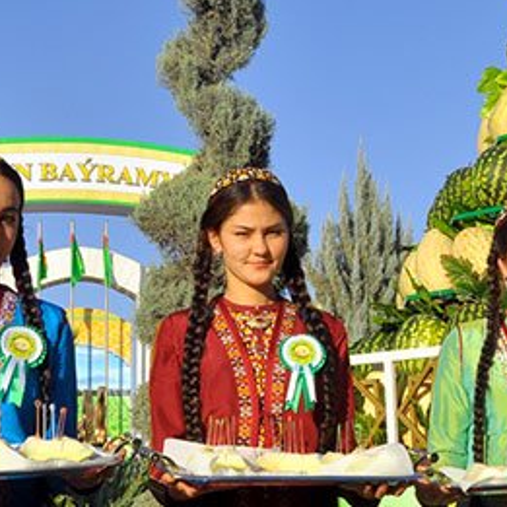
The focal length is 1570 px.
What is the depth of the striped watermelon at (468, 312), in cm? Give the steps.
Edge pixels: (451, 316), (486, 308)
True size ≈ 22.4 cm
Size in pixels = √((486 − 451)² + (316 − 308)²) = 36 px
Depth = focal length × true size ÷ size in pixels = 1570 × 22.4 ÷ 36 = 976.9 cm
